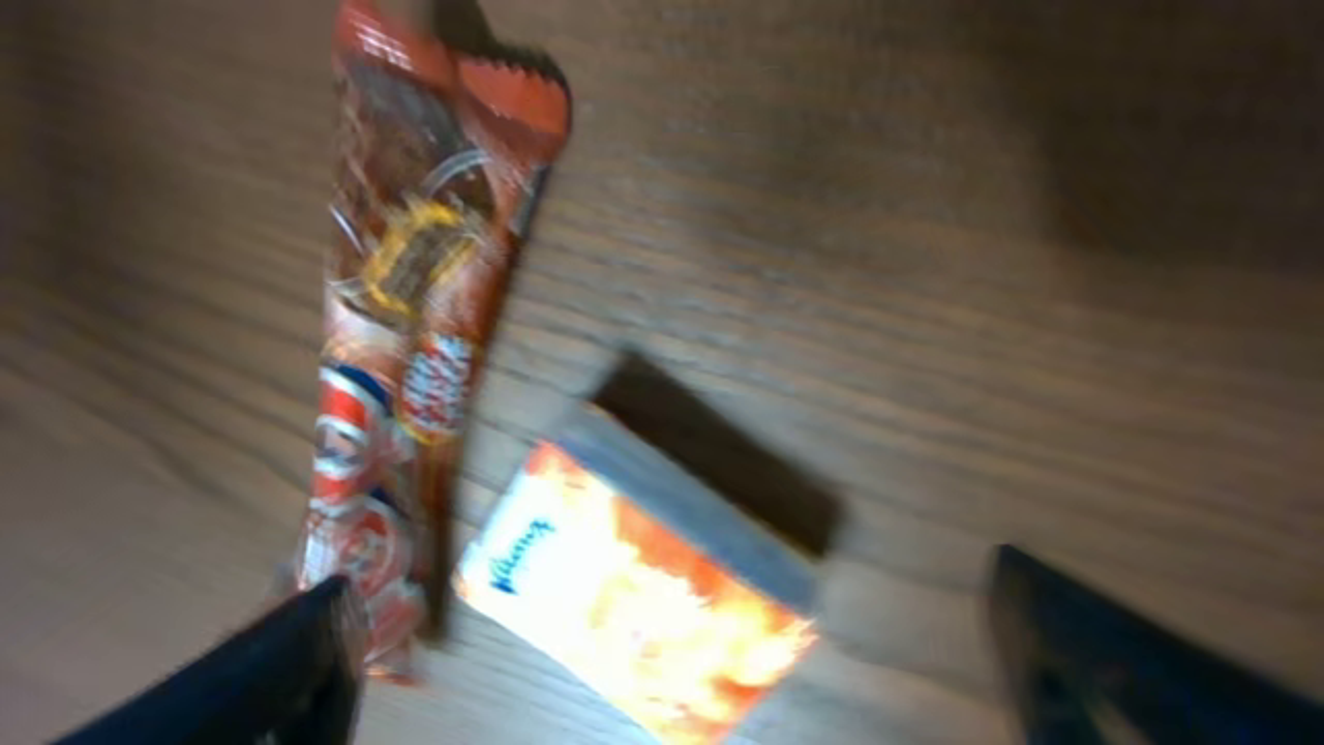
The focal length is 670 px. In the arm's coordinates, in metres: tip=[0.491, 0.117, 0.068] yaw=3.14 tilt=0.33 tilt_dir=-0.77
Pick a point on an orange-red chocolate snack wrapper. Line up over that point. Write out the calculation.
Orange-red chocolate snack wrapper: pixel (452, 116)
Spot straight below the gripper: (730, 452)
Offset right in the picture ≈ -0.060 m
Offset up in the picture ≈ 0.078 m
Picture right, in the arm's axes = (cos(yaw), sin(yaw)) = (cos(3.14), sin(3.14)) = (-1.000, 0.002)
Picture up, in the arm's axes = (-sin(yaw), cos(yaw)) = (-0.002, -1.000)
Move = offset right × picture right + offset up × picture up = -0.060 × (-1.000, 0.002) + 0.078 × (-0.002, -1.000) = (0.060, -0.078) m
New position = tip + move = (0.491, 0.117) + (0.060, -0.078) = (0.551, 0.039) m
Distance to move = √(0.060² + (-0.078)²) = 0.098 m
Lined up already (within 0.02 m)? 0.098 ≥ 0.02, so no
